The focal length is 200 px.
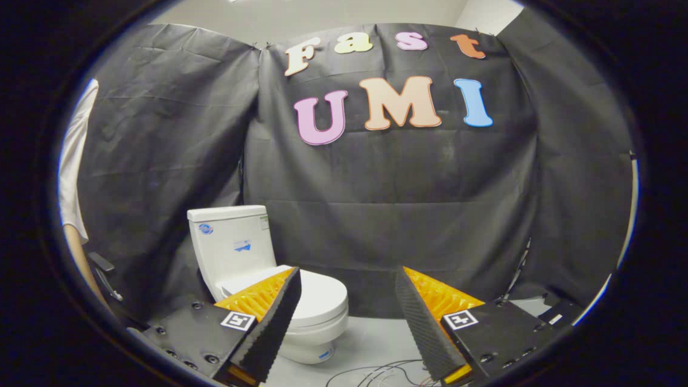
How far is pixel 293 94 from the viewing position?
965 millimetres

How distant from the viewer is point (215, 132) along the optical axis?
2.697ft

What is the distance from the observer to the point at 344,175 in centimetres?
90.8

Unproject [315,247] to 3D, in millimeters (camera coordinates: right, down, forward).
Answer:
(-148, 316, 965)

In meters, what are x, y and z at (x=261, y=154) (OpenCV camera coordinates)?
(-0.462, -0.249, 1.013)

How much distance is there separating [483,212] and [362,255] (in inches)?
24.13

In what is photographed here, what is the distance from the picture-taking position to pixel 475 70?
2.081ft

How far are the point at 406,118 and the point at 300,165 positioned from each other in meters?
0.57

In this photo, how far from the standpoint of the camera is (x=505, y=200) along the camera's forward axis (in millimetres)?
681

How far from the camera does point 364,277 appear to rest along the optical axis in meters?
0.89

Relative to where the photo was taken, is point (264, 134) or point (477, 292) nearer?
point (477, 292)

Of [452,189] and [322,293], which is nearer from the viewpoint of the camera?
[322,293]

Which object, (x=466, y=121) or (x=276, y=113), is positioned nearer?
(x=466, y=121)

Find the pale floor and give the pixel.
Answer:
(373, 343)

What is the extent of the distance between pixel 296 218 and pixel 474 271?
36.85 inches

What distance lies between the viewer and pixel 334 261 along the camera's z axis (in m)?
0.94

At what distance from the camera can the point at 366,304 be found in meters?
0.89

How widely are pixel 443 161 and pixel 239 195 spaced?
1046 mm
